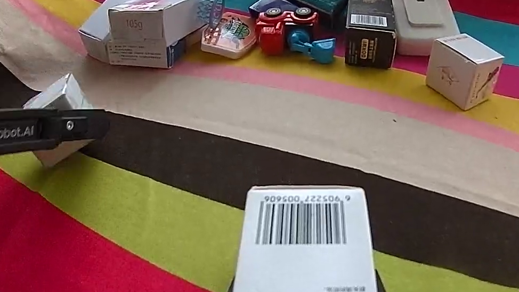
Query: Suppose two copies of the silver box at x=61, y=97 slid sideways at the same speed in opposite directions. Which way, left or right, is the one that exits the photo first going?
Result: Left
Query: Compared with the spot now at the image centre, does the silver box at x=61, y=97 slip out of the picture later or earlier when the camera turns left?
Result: Later
